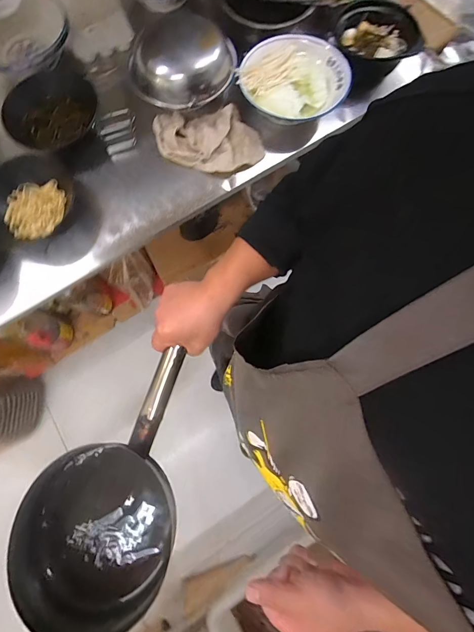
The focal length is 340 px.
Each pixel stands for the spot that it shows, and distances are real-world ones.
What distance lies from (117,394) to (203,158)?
3.372ft

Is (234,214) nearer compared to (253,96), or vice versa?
(253,96)

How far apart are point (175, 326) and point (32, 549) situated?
12.71 inches

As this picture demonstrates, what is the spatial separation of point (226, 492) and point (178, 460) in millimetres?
261

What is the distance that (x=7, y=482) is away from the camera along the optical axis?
1547 mm

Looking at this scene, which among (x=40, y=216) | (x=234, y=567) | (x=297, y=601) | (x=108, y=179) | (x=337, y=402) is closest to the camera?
(x=337, y=402)

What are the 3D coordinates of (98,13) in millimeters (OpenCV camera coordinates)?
(-326, -707, 651)

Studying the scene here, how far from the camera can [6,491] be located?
5.049 feet

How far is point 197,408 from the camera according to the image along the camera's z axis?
1994 millimetres

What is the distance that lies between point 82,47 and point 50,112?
10.03 inches

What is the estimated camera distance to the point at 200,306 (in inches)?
16.55

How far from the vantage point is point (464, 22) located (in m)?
1.119

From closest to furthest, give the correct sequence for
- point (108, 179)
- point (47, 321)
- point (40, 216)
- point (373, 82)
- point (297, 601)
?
1. point (297, 601)
2. point (40, 216)
3. point (108, 179)
4. point (373, 82)
5. point (47, 321)

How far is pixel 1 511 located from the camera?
4.921 feet

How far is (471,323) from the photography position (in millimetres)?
172

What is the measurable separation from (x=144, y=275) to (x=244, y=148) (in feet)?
2.058

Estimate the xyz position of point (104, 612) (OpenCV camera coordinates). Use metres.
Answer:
(-0.167, 0.347, 0.451)

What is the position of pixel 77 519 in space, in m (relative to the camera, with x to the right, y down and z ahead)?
(-0.287, 0.342, 0.620)

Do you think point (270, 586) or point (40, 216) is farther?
point (40, 216)

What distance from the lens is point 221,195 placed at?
668 millimetres

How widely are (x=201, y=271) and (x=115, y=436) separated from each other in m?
0.726

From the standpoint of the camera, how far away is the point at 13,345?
1.027m

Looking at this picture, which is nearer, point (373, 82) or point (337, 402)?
point (337, 402)
